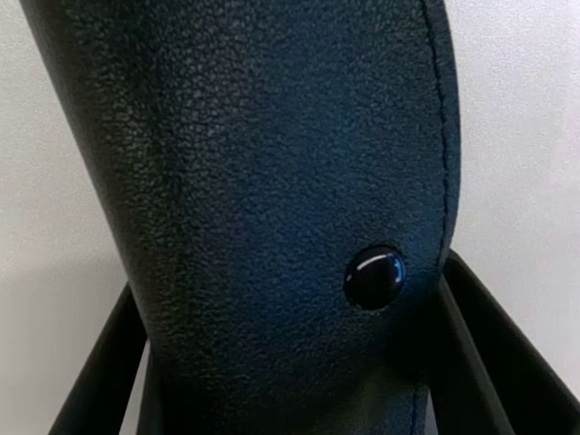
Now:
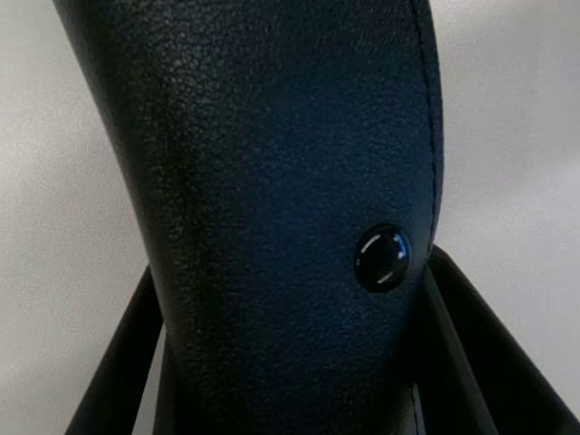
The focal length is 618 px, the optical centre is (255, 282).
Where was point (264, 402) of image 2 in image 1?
moved
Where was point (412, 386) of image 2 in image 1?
on the gripper
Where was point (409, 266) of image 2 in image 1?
on the gripper
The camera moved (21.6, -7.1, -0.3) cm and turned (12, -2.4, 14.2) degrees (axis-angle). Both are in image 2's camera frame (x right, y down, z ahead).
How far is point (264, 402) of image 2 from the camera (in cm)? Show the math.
Same point in image 1: it moved, so can't triangulate
Depth ≈ 9.0 cm
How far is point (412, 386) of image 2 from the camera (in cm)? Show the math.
Same point in image 1: it moves with the camera, so can't triangulate
Depth ≈ 10.5 cm
